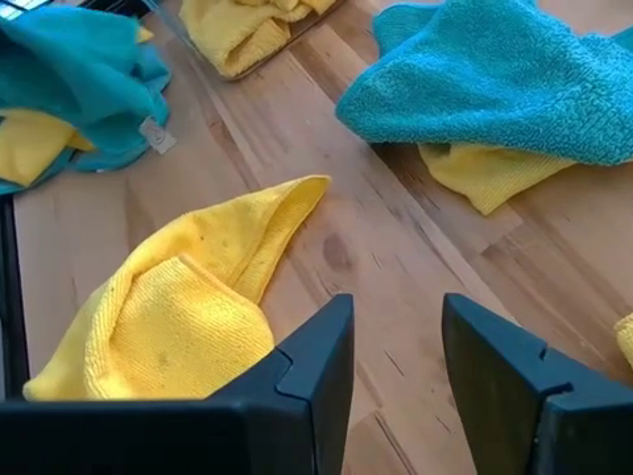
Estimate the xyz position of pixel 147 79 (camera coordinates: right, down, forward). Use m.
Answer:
(-0.170, -0.160, 0.452)

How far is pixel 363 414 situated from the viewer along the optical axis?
9.51 inches

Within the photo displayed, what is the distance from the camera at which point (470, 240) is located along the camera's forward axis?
0.26 metres

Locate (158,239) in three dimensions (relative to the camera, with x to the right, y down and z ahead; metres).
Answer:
(-0.111, 0.001, 0.317)

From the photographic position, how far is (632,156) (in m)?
0.21

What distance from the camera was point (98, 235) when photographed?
0.40m

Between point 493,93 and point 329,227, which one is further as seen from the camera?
point 329,227

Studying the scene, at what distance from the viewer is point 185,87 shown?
0.45 m

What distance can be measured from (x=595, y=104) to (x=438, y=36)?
12.1 centimetres

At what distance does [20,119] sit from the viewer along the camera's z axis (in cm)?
44.4

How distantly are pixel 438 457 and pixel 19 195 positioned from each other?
1.554 ft

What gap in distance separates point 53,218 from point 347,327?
0.43m

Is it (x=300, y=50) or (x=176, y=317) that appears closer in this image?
(x=176, y=317)

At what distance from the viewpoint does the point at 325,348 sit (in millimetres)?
74

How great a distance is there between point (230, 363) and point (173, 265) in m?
0.07

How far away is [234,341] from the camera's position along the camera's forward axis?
0.26 m

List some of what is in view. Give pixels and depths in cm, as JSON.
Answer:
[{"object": "yellow towel", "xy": [172, 317], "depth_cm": 26.9}]

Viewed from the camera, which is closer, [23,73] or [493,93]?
[493,93]
